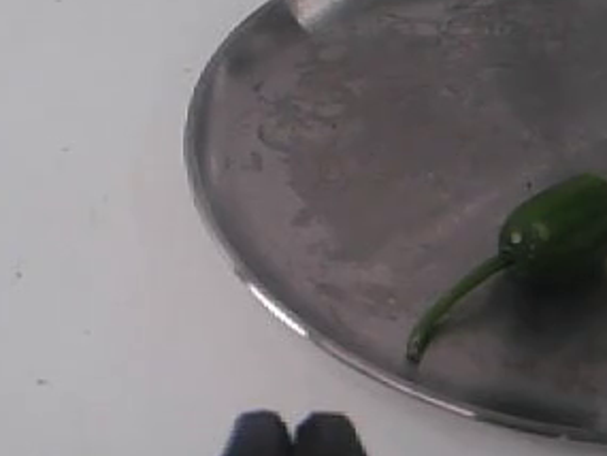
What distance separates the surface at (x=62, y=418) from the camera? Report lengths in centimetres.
28.2

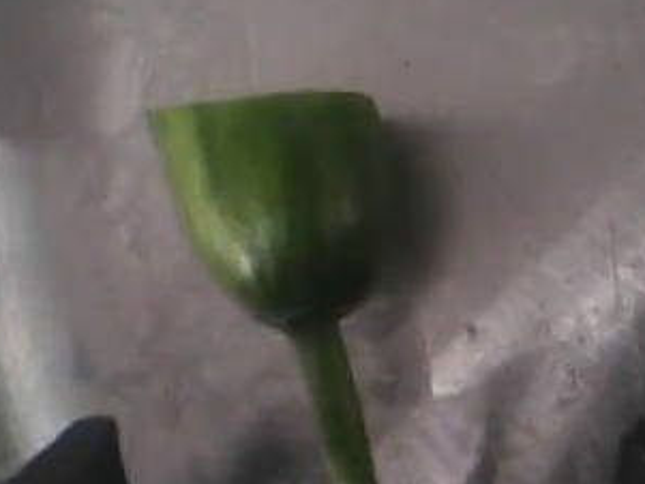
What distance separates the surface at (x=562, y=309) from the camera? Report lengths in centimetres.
13.2

